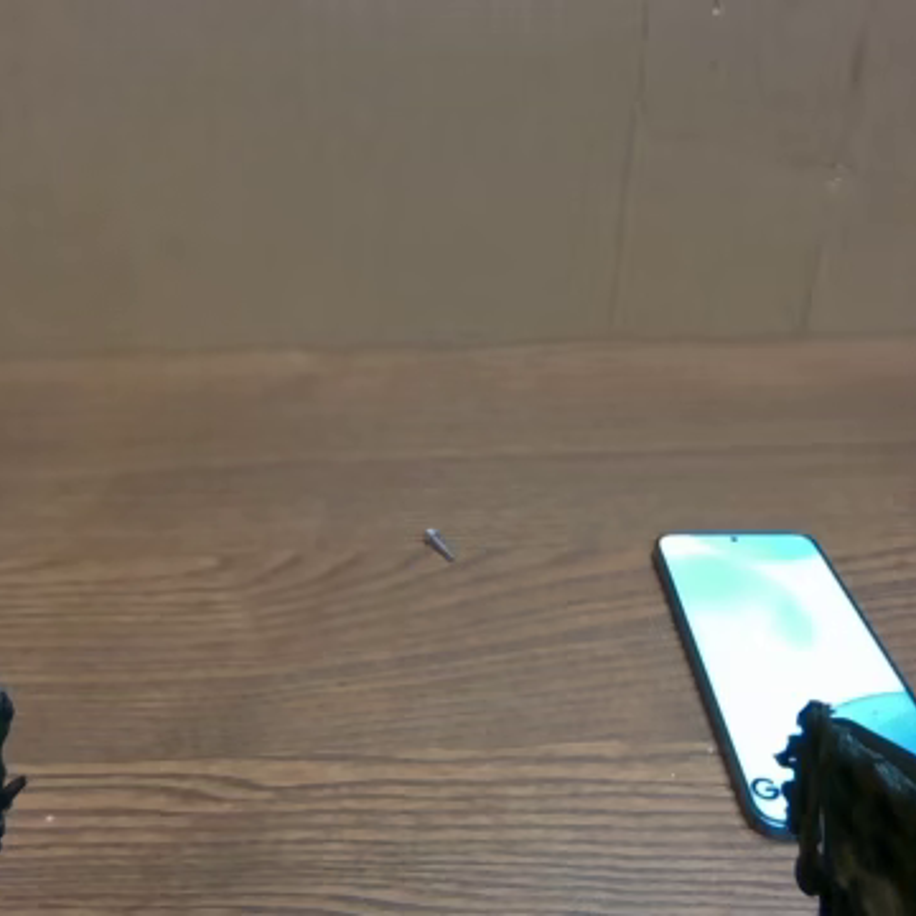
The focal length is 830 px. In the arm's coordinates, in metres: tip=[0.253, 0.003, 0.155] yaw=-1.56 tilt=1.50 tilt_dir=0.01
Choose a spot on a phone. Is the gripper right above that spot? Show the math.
Phone: pixel (787, 650)
Where the gripper would land: below the picture
Offset right in the picture ≈ 0.152 m
Offset up in the picture ≈ 0.180 m
Picture right, in the arm's axes = (cos(yaw), sin(yaw)) = (cos(-1.56), sin(-1.56)) = (0.011, -1.000)
Picture up, in the arm's axes = (-sin(yaw), cos(yaw)) = (1.000, 0.011)
Move = offset right × picture right + offset up × picture up = 0.152 × (0.011, -1.000) + 0.180 × (1.000, 0.011) = (0.182, -0.150) m
Goal = tip + move = (0.253, 0.003) + (0.182, -0.150) = (0.435, -0.147) m
Length of the move = √(0.182² + (-0.150)²) = 0.236 m
Lined up (within 0.02 m)? 0.236 ≥ 0.02, so no
